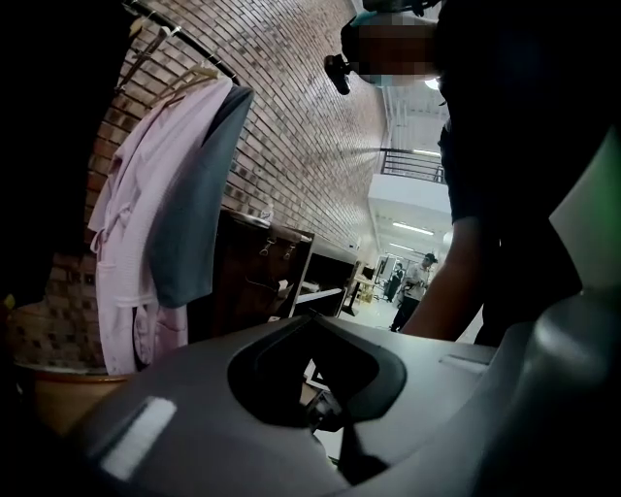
how far away is the surface at (181, 187) from the camera in this shot
Answer in centimeters.
The depth is 18.9 cm.
Which is nearer to us in this shot, the brick wall at (311, 116) or the surface at (325, 178)?
The brick wall at (311, 116) is in front.
Estimate the true distance between the brick wall at (311, 116) and the surface at (430, 215). Answer in centimeters.
Close to 299.2 cm.
Distance of the surface at (329, 128) relative to the surface at (325, 178), in centimeters?
Close to 50.7 cm.
I need to know which is nearer the camera, the surface at (329, 128) or the surface at (213, 148).
The surface at (213, 148) is nearer.
How far does the surface at (430, 215) lie from the point of view of this shot, in centimeters?
I'd estimate 254.8 cm.
How far is the surface at (300, 159) from where the picture was taken, in centimeters?
Depth: 103.2 cm.
I want to know how far the surface at (213, 148) is from the surface at (342, 238). Answer in centimeters.
Around 223.1 cm, point to point.
